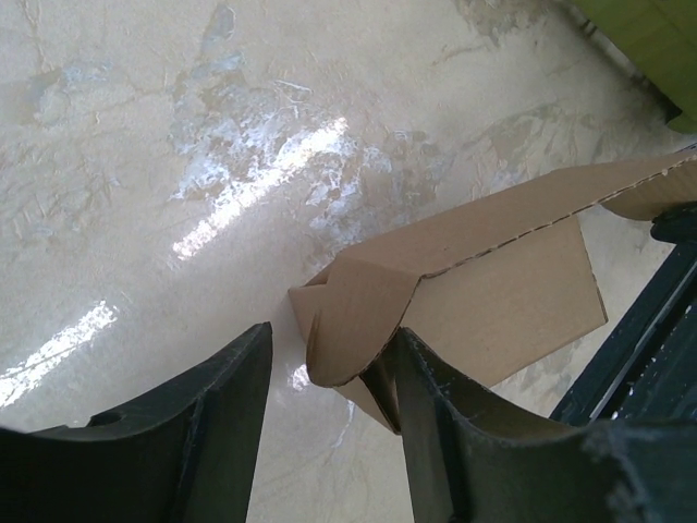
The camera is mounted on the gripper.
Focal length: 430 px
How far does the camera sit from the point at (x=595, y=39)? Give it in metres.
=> 0.329 metres.
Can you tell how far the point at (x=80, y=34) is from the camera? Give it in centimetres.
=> 21.7 centimetres.
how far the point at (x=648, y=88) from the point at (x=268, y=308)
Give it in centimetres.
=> 35.2 centimetres.
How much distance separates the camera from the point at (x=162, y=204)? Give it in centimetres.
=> 22.5 centimetres.
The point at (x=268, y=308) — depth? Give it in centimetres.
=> 23.9 centimetres.
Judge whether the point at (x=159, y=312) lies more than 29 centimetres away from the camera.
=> No.
